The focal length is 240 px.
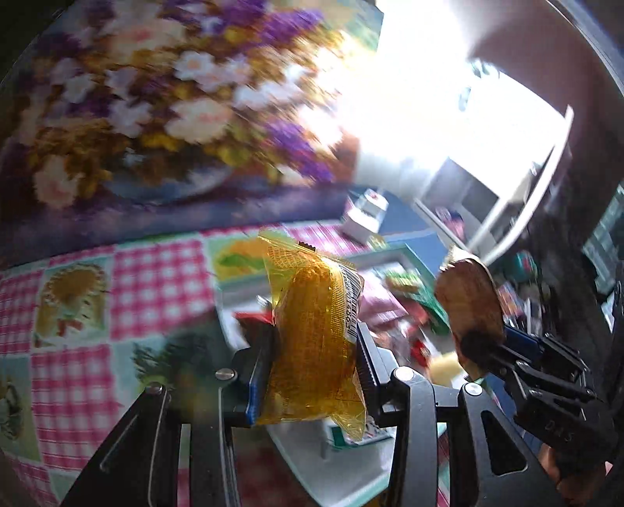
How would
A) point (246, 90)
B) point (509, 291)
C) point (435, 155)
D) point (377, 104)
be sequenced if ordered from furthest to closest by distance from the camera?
point (435, 155) > point (509, 291) > point (377, 104) > point (246, 90)

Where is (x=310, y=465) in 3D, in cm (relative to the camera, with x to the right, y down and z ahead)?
(0.0, 15.7, 14.2)

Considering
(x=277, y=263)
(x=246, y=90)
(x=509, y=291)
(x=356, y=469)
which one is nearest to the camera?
(x=277, y=263)

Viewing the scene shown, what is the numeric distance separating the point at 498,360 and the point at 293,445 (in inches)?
6.36

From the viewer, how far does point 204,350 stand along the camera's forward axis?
0.19 m

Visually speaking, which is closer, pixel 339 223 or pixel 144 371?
pixel 144 371

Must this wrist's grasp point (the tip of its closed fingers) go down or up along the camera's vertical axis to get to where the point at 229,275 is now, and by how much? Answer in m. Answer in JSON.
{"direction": "up", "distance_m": 0.026}

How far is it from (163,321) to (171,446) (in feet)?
0.58

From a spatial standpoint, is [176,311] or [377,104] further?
[377,104]

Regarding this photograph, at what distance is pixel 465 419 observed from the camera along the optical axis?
0.05 m

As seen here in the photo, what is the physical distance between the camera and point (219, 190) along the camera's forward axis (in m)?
0.28

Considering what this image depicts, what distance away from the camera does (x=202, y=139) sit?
23.4cm

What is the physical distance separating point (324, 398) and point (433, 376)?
0.21m

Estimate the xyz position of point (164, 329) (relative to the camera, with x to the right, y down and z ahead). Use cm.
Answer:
(-13.9, 5.9, 19.1)

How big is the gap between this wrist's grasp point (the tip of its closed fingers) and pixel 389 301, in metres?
0.11

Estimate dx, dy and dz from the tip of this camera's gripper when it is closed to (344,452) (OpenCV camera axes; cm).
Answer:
(2.8, 12.1, 2.4)

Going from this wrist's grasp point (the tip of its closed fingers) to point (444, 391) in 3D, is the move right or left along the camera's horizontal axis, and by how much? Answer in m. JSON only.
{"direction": "right", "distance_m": 0.047}

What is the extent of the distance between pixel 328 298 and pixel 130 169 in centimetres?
27.7

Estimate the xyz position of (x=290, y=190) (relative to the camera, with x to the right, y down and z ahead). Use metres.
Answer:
(-0.029, -0.110, 0.331)

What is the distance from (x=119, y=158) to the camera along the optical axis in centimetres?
19.0

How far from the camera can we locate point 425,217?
58.5 centimetres

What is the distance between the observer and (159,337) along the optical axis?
184mm

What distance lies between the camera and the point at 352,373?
0.300 ft

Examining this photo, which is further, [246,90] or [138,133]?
[246,90]

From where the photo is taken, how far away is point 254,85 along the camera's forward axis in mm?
225

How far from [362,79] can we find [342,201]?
0.687 feet

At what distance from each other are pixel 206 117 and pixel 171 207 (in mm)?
119
